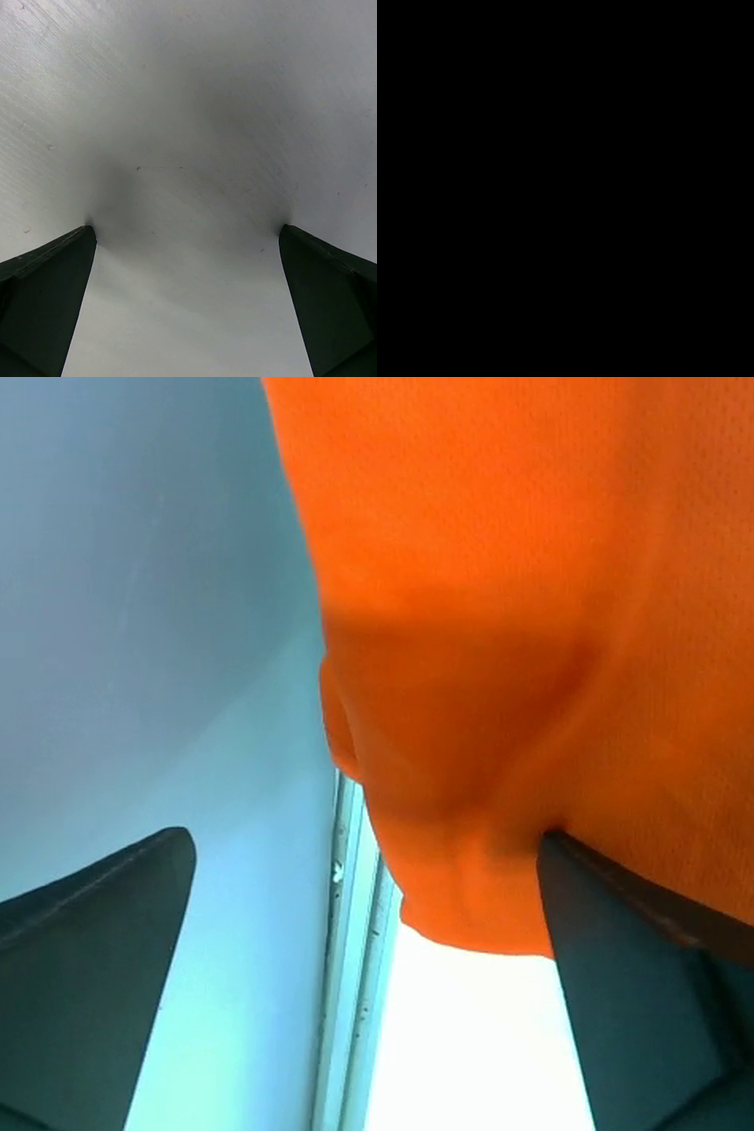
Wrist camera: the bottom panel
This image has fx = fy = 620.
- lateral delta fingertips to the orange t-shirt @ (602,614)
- right 5 centimetres
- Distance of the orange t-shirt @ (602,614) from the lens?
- around 12 centimetres
